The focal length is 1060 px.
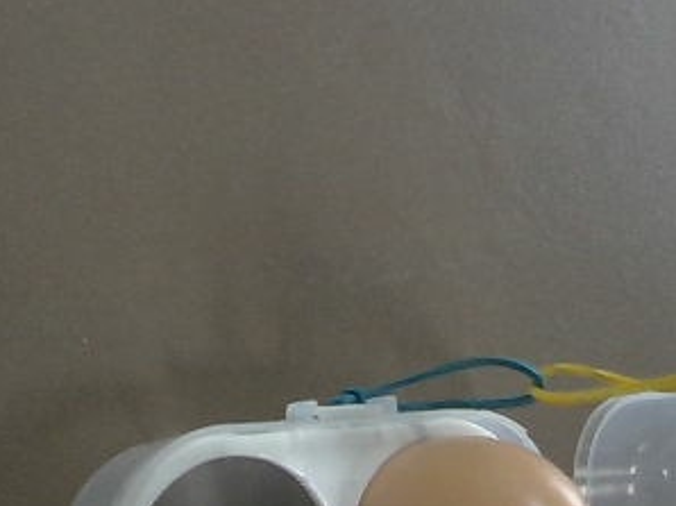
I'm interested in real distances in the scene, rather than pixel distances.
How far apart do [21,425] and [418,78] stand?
0.455ft

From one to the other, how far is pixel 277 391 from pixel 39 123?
0.080 meters

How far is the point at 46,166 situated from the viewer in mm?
226

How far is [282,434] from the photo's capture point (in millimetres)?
211

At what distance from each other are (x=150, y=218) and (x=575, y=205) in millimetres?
131

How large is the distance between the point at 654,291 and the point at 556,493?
0.123 metres

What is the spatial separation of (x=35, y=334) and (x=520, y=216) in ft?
0.457

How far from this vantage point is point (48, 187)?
22.5 centimetres

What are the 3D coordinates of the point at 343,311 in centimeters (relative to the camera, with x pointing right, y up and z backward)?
(0.1, -1.4, -25.8)

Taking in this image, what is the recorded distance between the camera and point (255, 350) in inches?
9.57

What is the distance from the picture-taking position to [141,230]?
0.234 metres

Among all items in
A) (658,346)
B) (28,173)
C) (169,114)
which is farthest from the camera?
(658,346)

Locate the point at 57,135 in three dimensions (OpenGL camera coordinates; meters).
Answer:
(-0.061, 0.026, -0.228)

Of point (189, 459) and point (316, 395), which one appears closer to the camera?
point (189, 459)

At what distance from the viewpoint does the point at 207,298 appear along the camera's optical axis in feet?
0.786

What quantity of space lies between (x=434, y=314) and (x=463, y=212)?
31 mm

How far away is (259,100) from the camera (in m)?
0.257

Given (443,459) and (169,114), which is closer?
(443,459)

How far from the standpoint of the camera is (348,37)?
0.275 m

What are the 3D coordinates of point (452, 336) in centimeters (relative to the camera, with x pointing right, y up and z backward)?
(2.9, -2.2, -27.4)

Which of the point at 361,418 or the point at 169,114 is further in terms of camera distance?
the point at 169,114

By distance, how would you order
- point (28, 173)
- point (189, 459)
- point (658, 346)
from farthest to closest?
point (658, 346) → point (28, 173) → point (189, 459)

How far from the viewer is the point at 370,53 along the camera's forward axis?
0.278 m
